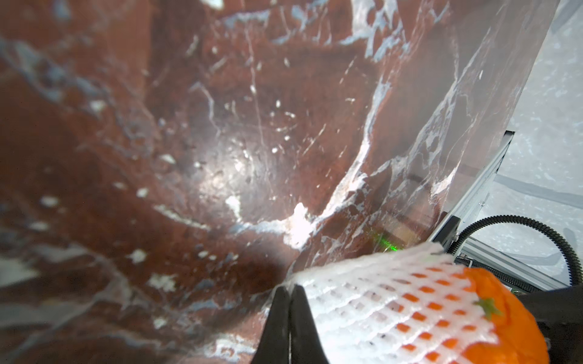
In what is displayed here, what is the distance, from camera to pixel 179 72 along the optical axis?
0.044m

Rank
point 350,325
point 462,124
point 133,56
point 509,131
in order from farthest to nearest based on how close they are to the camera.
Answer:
1. point 509,131
2. point 462,124
3. point 350,325
4. point 133,56

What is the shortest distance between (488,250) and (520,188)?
0.185m

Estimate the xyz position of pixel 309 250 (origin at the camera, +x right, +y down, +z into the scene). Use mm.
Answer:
(10, 32, 102)

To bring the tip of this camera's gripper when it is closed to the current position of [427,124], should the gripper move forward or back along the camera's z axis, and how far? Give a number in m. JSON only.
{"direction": "forward", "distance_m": 0.037}

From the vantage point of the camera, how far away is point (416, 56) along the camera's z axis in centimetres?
9.7

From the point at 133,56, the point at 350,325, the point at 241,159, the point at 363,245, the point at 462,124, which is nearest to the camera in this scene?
the point at 133,56

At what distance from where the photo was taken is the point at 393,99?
9.8cm

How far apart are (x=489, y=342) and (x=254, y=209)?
10.8 cm

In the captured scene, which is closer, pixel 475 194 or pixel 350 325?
pixel 350 325

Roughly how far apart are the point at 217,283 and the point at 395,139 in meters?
0.110

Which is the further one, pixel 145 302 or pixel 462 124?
pixel 462 124

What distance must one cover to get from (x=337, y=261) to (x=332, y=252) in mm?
12

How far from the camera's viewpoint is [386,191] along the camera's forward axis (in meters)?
0.133

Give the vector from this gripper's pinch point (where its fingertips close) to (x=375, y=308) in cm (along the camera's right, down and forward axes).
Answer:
(4.1, 0.7, 0.4)

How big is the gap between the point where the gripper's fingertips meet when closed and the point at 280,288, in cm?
0.8

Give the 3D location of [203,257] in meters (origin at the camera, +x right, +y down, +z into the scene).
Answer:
(-0.028, 0.023, 0.066)

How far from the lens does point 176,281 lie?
6.3 centimetres

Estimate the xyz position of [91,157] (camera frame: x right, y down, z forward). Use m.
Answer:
(-0.040, -0.005, 0.041)

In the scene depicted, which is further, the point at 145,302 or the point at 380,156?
the point at 380,156

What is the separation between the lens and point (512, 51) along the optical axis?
18.7 cm

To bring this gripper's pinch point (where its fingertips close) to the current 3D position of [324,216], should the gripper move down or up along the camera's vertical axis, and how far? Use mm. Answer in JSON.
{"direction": "up", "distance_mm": 35}

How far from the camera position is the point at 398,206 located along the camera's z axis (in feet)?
0.508

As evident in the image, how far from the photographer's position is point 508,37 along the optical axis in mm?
167

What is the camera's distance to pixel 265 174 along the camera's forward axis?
6.8 centimetres

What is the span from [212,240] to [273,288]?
4.5cm
